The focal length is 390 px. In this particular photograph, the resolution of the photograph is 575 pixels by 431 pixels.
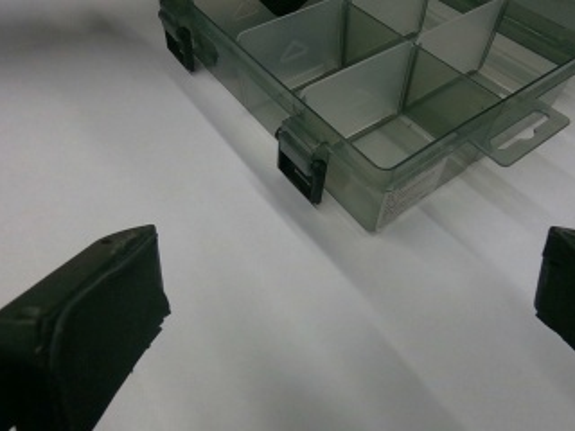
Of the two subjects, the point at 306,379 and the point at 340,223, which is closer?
the point at 306,379

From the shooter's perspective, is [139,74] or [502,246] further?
[139,74]

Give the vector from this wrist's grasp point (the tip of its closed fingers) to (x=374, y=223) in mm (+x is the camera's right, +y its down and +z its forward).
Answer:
(18, -3, 41)

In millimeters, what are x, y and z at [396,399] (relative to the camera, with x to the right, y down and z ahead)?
(36, 60, 125)

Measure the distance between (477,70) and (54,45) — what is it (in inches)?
9.96

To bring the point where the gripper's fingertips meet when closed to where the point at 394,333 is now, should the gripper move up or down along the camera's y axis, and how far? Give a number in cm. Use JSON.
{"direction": "down", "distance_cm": 3.6}

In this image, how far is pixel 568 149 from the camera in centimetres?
18.2

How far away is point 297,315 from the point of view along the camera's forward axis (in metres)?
0.143

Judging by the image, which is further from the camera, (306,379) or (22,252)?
(22,252)

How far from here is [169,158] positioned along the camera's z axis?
0.189m

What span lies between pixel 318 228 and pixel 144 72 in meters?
0.145

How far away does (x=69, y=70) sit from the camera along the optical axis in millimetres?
233

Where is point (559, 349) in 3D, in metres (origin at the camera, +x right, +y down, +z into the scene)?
(0.096, 0.047, 0.130)

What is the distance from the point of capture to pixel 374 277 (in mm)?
150

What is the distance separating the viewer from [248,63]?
0.553 ft

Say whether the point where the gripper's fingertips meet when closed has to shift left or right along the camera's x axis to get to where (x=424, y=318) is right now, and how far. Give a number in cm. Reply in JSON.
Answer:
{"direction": "right", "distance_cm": 3.3}

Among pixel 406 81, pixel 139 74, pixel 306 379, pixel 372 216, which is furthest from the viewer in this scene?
pixel 139 74

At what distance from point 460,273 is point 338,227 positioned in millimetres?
52

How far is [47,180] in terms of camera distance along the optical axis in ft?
0.608

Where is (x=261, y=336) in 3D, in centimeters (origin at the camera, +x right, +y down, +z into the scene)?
(-0.9, 4.3, 13.9)

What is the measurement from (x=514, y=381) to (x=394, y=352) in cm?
4.1

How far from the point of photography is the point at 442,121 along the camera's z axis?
0.177 metres

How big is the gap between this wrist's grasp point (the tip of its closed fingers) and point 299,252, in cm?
4.8

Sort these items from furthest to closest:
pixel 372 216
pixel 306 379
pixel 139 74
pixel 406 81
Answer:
pixel 139 74
pixel 406 81
pixel 372 216
pixel 306 379

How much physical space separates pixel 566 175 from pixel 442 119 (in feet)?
0.212

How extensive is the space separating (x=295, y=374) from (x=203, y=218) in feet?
0.246

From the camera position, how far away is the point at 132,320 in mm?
74
